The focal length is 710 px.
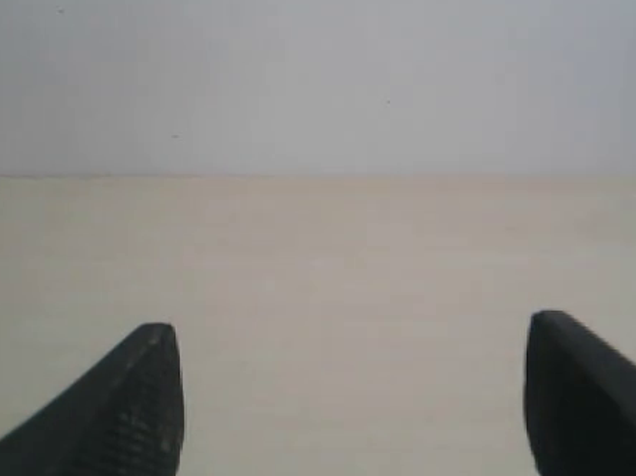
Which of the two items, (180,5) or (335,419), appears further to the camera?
(180,5)

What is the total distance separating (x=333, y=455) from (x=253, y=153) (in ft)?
1.210

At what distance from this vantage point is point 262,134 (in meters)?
0.684

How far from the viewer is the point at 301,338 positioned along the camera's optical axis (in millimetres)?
478

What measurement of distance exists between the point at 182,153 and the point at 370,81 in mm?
197

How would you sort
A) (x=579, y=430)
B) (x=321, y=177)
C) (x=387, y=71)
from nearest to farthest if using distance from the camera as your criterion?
(x=579, y=430)
(x=387, y=71)
(x=321, y=177)

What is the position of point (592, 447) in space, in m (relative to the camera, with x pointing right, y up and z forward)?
(0.036, -0.027, 0.095)

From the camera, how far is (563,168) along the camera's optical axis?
0.709 metres

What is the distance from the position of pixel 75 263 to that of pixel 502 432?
33.6 cm

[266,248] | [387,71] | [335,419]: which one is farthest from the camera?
[387,71]

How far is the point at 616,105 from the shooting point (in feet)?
2.211

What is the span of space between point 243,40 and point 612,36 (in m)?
0.340

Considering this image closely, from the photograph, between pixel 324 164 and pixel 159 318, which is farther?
pixel 324 164

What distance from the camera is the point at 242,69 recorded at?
0.651 metres

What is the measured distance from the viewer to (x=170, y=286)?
1.738 feet

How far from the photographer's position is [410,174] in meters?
0.709

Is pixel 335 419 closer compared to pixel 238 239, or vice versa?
pixel 335 419

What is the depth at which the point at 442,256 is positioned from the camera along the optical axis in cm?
57.4

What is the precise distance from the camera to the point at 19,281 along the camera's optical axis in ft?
1.756

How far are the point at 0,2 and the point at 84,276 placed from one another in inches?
10.59

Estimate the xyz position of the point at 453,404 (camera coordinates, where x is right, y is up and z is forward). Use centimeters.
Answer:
(8.0, -9.7, 42.6)

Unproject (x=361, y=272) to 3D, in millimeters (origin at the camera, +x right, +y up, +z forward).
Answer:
(34, -26, 550)

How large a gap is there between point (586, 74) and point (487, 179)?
138mm
